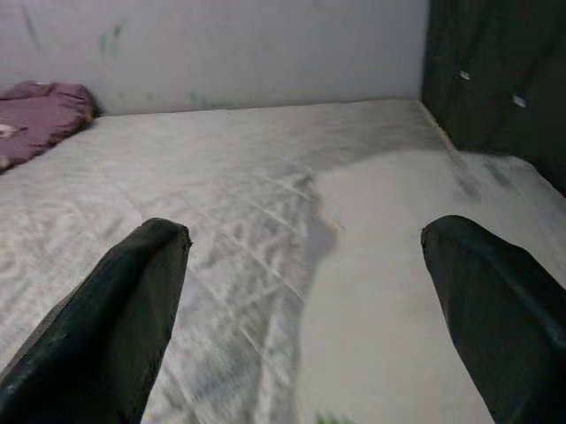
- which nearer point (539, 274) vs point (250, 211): Point (539, 274)
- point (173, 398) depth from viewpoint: 39.8 cm
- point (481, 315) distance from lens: 7.6 cm
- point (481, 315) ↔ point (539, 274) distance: 1.4 cm
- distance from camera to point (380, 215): 38.4 cm
